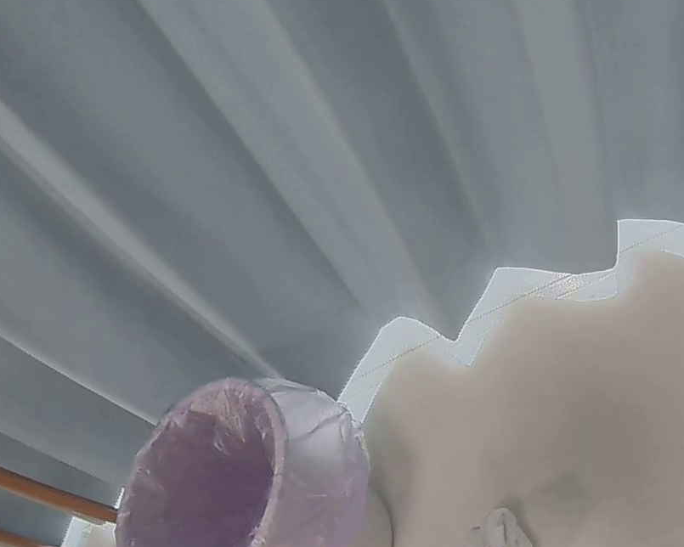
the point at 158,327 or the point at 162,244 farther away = the point at 158,327
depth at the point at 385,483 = 529 mm
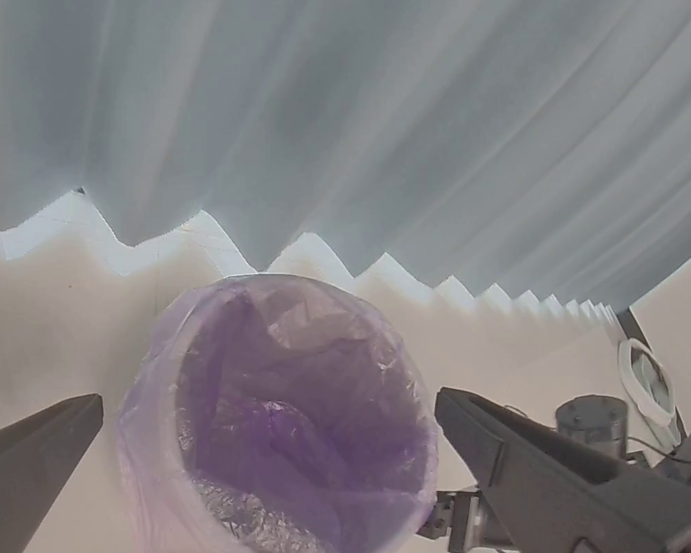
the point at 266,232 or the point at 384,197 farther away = the point at 384,197
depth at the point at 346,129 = 416 mm
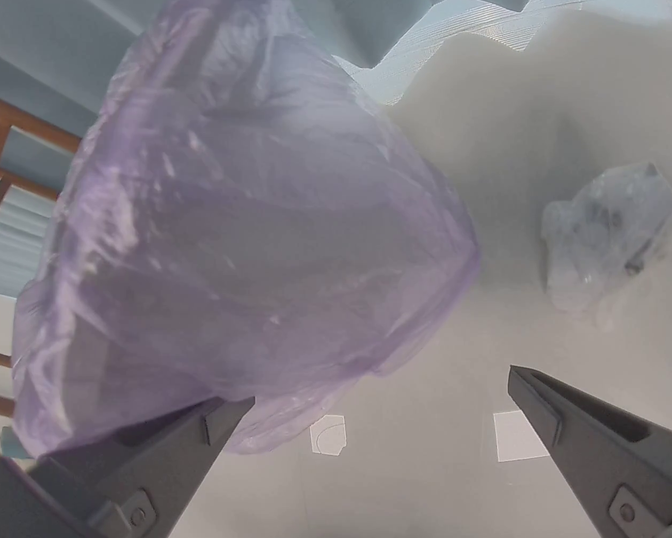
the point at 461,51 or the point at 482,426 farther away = the point at 461,51
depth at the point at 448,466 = 207 mm
